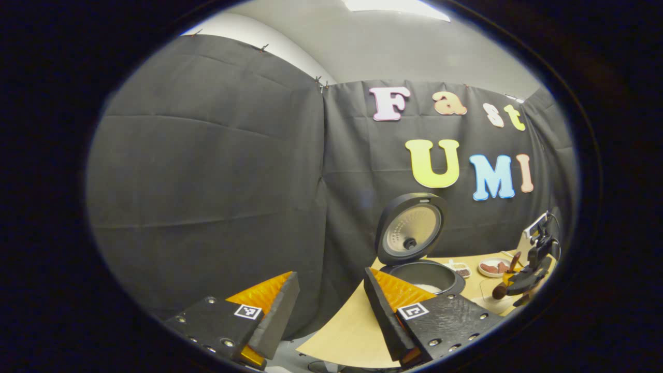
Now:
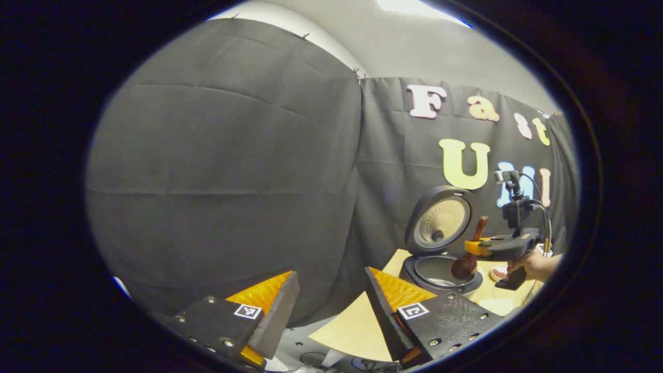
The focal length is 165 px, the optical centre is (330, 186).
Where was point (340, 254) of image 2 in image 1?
[319, 266]
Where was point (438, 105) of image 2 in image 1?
[402, 106]
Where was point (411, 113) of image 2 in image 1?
[375, 117]
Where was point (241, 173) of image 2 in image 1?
[204, 200]
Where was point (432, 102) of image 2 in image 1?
[396, 104]
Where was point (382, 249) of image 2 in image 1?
[361, 257]
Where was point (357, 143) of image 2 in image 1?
[322, 154]
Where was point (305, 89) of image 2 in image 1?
[263, 105]
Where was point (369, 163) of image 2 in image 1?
[336, 173]
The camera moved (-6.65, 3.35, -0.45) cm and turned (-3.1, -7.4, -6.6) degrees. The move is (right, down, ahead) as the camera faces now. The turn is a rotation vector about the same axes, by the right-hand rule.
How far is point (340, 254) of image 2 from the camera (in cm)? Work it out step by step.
Match in image 1: (319, 266)
Lens distortion: too large to triangulate
Depth ~ 97.1 cm
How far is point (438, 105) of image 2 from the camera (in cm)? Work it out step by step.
Match in image 1: (402, 106)
Lens distortion: too large to triangulate
Depth ~ 87.8 cm
